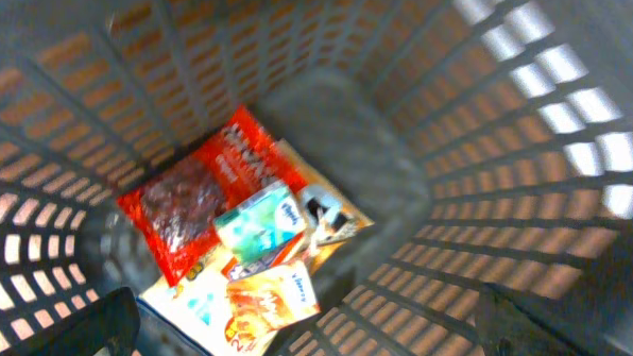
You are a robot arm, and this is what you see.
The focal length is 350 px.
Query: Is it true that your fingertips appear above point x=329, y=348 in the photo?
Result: Yes.
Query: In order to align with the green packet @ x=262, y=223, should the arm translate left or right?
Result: Left.
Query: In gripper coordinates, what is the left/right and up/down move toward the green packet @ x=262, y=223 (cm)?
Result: Left 4.2 centimeters and down 10.1 centimeters.
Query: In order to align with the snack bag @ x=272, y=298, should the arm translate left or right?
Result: Left.
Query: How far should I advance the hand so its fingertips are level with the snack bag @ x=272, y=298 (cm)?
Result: 17.8 centimeters.
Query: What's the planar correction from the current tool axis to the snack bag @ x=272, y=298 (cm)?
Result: Left 3.6 centimeters and down 17.4 centimeters.
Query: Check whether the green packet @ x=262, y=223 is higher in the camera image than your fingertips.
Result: Yes.
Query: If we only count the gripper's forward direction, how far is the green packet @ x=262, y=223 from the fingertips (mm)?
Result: 196 millimeters.
